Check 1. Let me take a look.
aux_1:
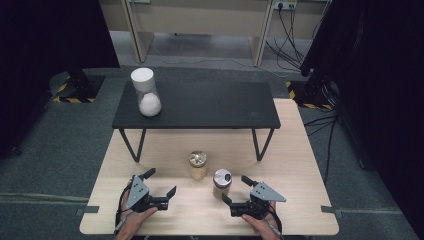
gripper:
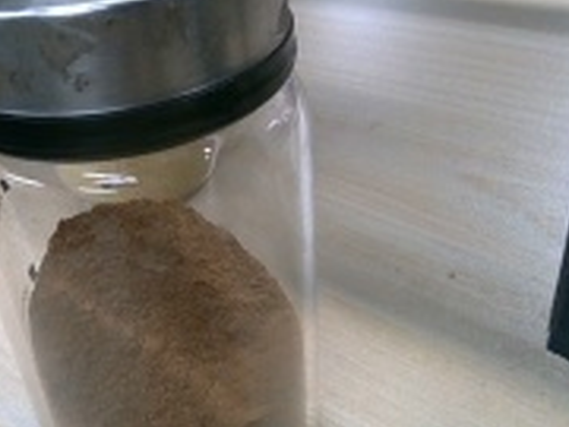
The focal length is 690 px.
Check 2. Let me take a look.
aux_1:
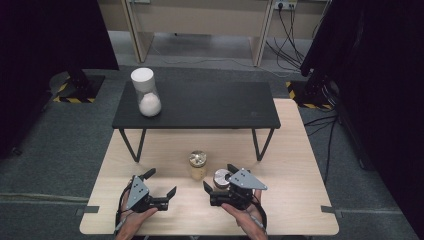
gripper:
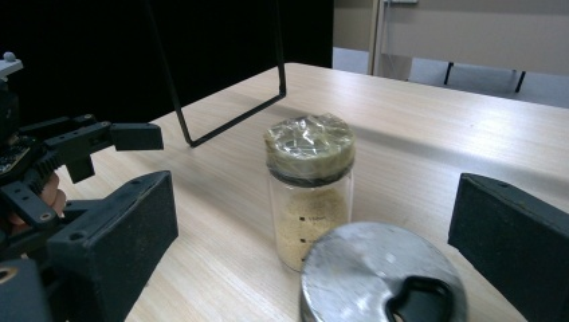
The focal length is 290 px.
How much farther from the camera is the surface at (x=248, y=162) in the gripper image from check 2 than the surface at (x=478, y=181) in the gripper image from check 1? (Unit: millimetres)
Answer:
122 mm
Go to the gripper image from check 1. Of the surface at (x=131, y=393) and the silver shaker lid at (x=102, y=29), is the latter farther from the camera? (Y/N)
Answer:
N
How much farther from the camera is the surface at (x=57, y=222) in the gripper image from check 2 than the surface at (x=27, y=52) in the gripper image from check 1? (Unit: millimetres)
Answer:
85 mm
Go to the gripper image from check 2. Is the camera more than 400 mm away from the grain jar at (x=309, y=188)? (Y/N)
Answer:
N
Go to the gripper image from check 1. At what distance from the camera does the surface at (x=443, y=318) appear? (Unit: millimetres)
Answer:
186 mm
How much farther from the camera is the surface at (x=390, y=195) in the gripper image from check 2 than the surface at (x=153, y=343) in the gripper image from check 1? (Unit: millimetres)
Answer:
180 mm
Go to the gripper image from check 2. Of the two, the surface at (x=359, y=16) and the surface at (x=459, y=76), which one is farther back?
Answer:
the surface at (x=459, y=76)
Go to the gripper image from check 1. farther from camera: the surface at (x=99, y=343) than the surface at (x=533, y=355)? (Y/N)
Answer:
N
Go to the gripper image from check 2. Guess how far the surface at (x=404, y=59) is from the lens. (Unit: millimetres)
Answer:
1985 mm
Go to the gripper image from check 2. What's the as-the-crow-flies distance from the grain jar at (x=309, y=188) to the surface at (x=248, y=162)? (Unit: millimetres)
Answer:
190 mm
